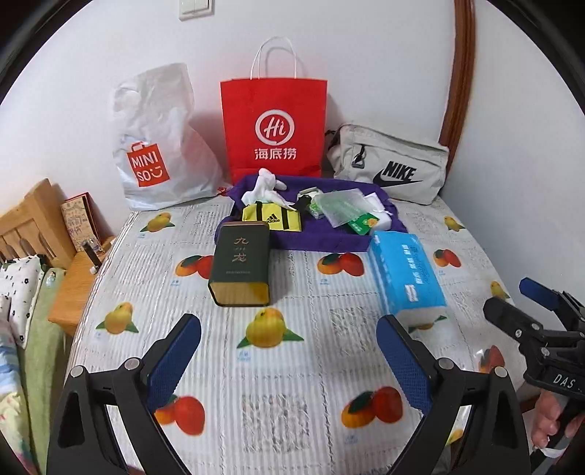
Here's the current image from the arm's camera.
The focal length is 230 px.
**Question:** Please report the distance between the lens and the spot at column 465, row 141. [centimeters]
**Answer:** ~51.5 centimeters

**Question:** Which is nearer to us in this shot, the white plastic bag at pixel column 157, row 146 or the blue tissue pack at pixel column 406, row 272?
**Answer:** The blue tissue pack

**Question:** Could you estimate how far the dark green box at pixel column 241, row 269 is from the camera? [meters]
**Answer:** ~0.286 meters

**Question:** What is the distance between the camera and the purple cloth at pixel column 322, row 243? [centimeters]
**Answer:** ~38.7 centimeters

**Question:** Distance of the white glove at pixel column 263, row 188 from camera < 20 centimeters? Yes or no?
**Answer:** No

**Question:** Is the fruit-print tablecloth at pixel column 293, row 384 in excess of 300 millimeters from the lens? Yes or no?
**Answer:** No

